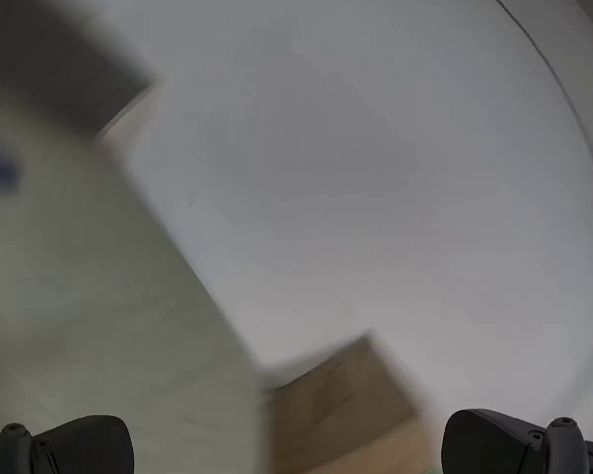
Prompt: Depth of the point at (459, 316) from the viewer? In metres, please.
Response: 1.147 m

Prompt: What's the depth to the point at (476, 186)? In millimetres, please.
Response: 1183 mm

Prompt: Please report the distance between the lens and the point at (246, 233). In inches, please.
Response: 45.5 in

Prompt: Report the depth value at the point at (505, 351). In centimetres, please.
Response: 113.4 cm

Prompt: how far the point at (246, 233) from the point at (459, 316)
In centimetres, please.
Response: 105.4 cm

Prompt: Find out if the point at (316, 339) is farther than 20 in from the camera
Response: Yes

